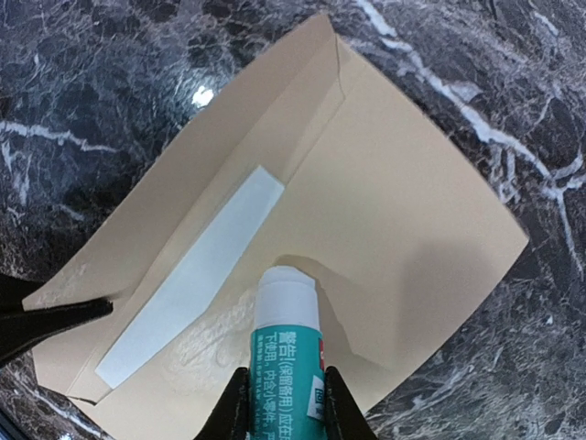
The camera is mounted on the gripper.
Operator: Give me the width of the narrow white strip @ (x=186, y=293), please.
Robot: 1.8 centimeters.
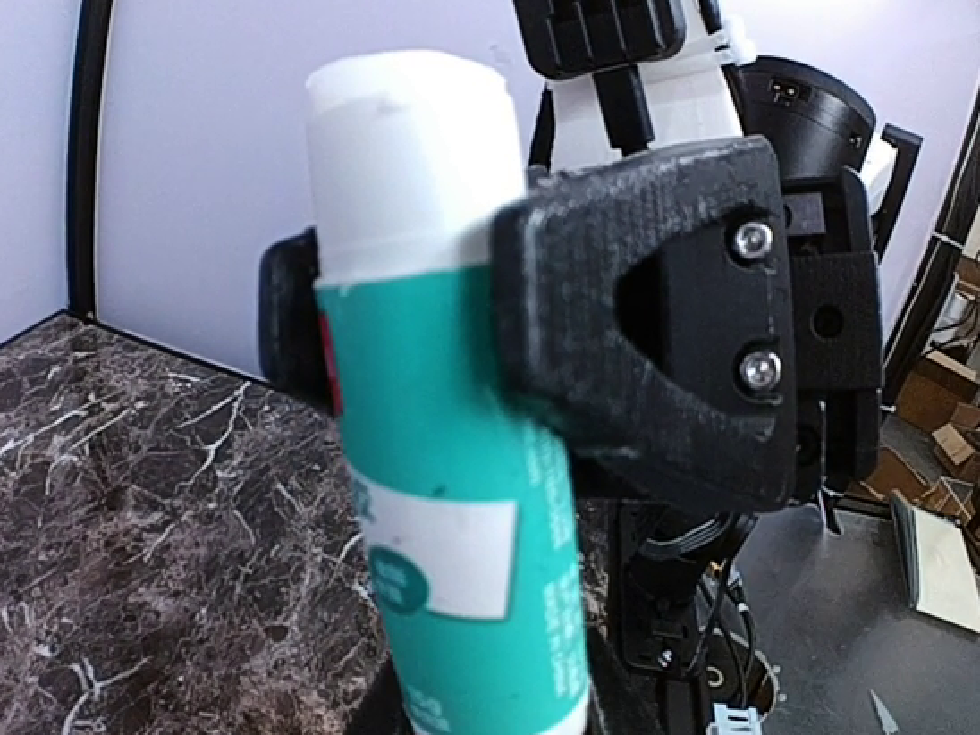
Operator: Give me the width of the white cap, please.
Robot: 1.9 centimeters.
